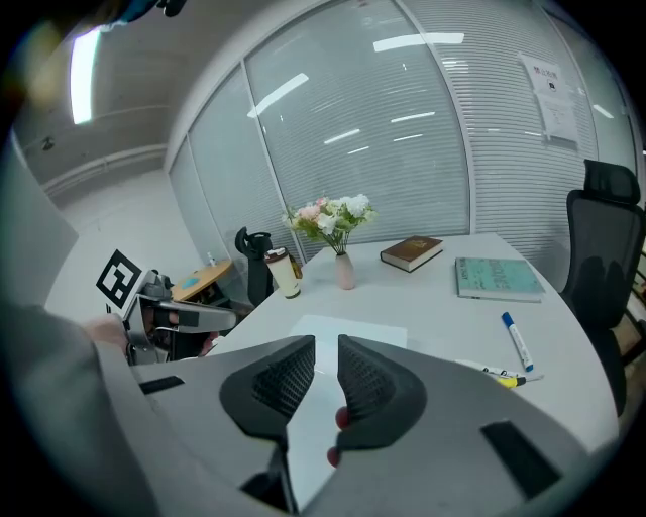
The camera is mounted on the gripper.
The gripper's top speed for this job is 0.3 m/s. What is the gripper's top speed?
The gripper's top speed is 0.3 m/s.

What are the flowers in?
A small pink vase.

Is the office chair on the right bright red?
No, it's black.

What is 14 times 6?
14 times 6 is 84.

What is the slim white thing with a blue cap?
It is a marker pen.

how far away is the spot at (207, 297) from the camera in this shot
Around 173.6 cm.

